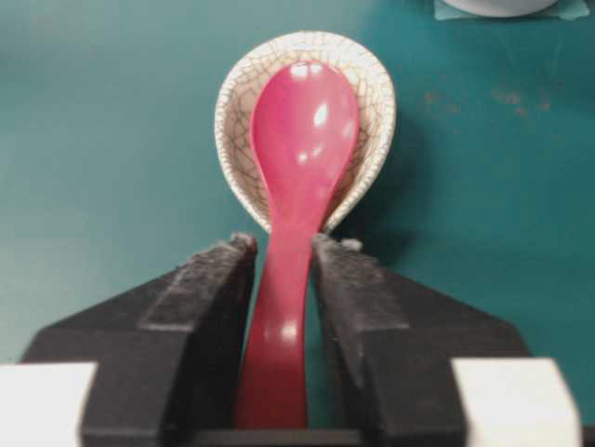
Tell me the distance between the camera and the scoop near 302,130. Depth: 203 mm.
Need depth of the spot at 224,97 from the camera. Roughly 207 mm from the viewpoint.
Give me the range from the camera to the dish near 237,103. Its depth is about 210 mm.
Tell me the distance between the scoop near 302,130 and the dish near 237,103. About 26 mm apart.
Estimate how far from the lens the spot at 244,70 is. About 214 mm from the camera.
